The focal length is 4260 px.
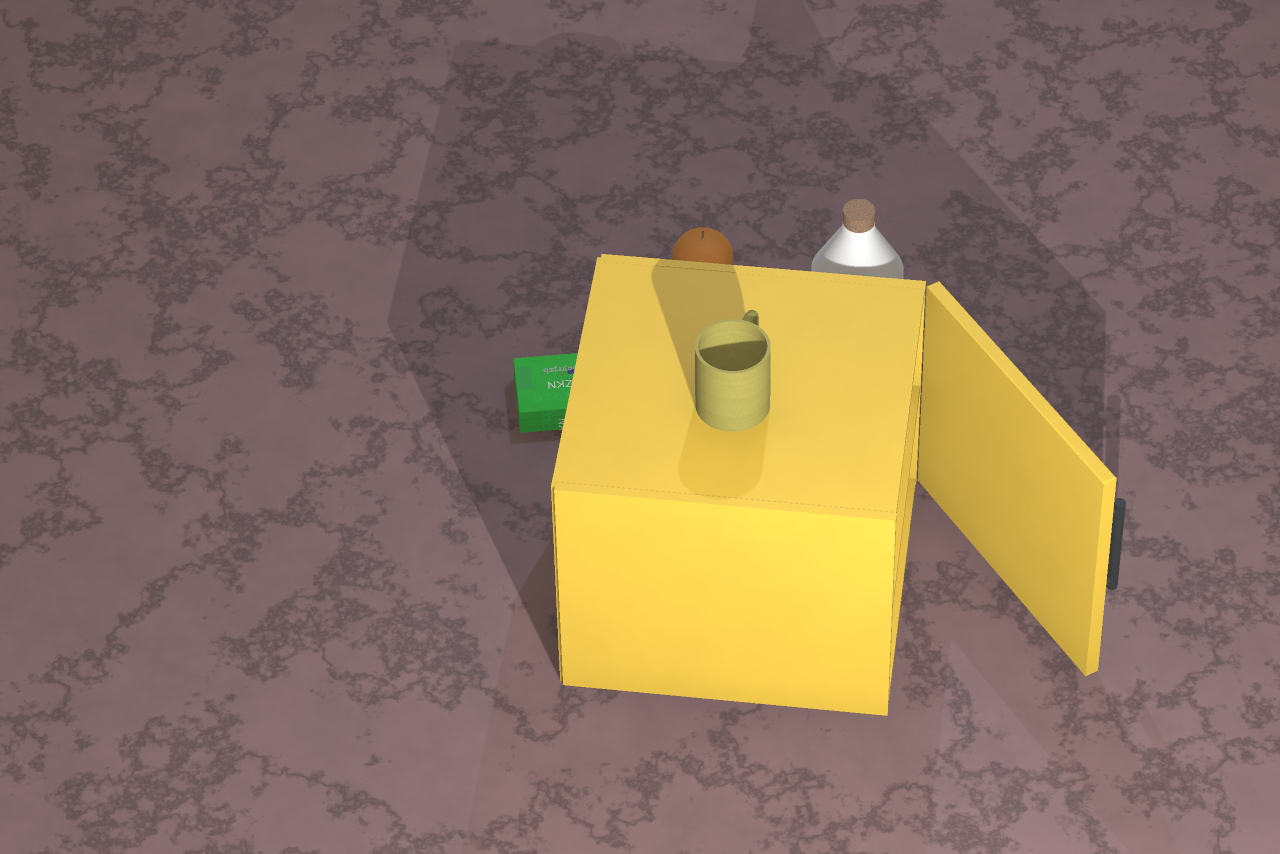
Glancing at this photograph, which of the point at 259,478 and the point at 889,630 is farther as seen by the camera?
the point at 259,478

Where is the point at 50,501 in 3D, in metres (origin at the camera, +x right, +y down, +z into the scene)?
(-0.579, 0.073, 4.183)

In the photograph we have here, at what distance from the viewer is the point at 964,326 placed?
394.4cm

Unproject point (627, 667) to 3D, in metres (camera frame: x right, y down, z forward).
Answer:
(-0.012, 0.225, 3.981)

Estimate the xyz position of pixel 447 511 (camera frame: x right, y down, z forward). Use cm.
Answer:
(-18.8, 8.3, 416.5)

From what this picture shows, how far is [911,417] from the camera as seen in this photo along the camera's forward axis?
13.279 feet

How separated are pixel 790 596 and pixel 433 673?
0.37 m

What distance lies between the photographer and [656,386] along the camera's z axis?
3.90 metres

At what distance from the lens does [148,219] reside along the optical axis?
445.2 centimetres

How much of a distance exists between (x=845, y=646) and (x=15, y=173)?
44.65 inches

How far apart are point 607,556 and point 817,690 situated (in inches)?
9.97

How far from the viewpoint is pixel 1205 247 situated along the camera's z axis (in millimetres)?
4398

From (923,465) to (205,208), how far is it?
0.84 meters

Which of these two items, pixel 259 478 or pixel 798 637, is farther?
pixel 259 478

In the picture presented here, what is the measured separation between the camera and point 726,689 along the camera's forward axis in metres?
3.98

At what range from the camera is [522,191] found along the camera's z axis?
14.671 ft

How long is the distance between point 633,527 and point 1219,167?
3.156ft

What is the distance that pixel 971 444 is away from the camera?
4031 mm

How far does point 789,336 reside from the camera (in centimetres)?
393.9

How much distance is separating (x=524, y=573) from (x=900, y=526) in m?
0.39
